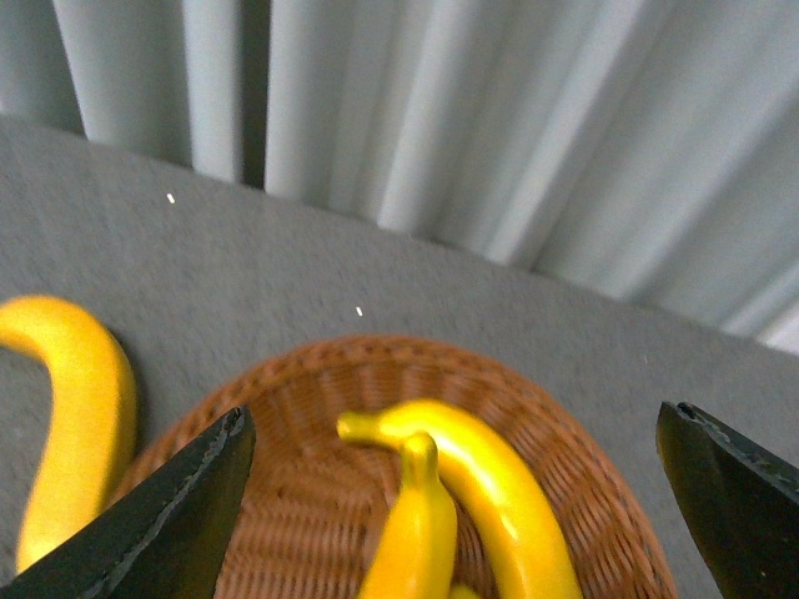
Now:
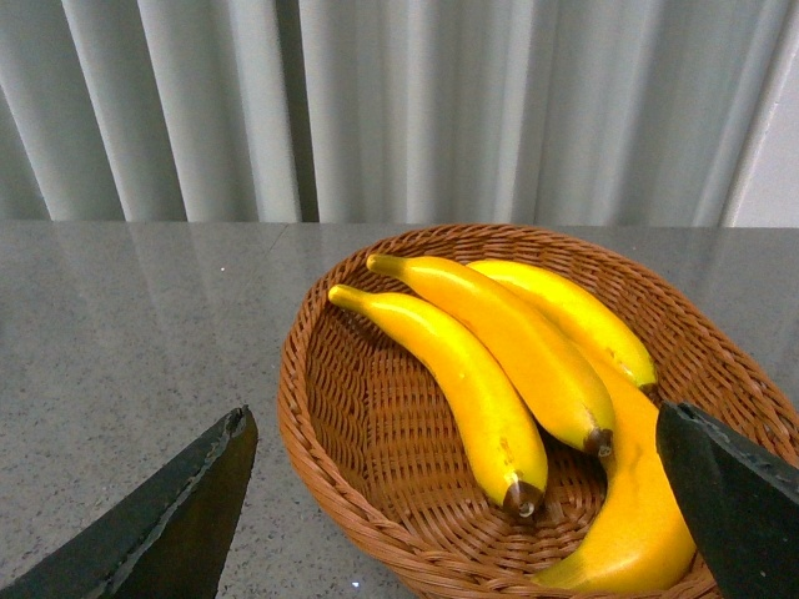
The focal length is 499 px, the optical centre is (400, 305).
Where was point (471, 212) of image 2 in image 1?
[461, 232]
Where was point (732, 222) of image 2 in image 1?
[769, 341]
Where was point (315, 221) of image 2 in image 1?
[259, 187]
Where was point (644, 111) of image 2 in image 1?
[730, 186]
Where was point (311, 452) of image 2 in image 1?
out of view
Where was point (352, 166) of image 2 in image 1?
[323, 132]
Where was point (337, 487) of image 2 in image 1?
out of view
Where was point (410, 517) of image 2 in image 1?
out of view
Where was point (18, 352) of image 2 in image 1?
out of view
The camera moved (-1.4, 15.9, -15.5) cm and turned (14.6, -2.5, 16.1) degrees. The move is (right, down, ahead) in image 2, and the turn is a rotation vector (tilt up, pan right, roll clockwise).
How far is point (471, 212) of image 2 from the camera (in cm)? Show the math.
Match in image 1: (461, 232)
Lens distortion: small
With the camera's turn undone = (461, 232) rotated by (-14.6, 2.5, -16.1) degrees = (478, 341)
Parallax in y = 341 - 212 = 129 px
Pixels from centre = 341 - 305 = 36 px
Depth = (focal length * move down - pixels from centre * move ahead) / parallax = (499 * 15.9 - 36 * (-15.5)) / 129 = (7934.1 - (-558)) / 129 = 8492.1 / 129 = 65.8 cm
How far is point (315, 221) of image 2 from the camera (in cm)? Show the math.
Match in image 1: (259, 187)
Lens distortion: small
With the camera's turn undone = (259, 187) rotated by (-14.6, 2.5, -16.1) degrees = (275, 354)
Parallax in y = 354 - 221 = 133 px
Pixels from centre = 354 - 305 = 49 px
Depth = (focal length * move down - pixels from centre * move ahead) / parallax = (499 * 15.9 - 49 * (-15.5)) / 133 = (7934.1 - (-759.5)) / 133 = 8693.6 / 133 = 65.4 cm
